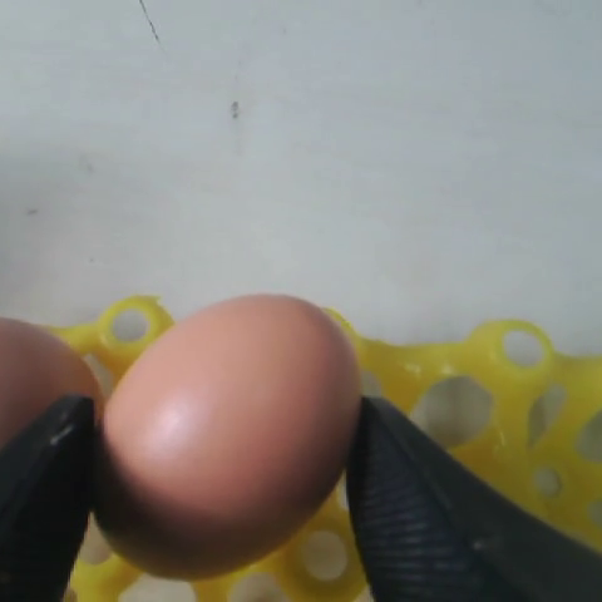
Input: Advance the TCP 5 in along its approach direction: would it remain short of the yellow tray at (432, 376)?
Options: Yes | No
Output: No
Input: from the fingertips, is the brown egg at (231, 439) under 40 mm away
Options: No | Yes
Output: Yes
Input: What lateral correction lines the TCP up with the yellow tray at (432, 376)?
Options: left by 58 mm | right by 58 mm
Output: right by 58 mm
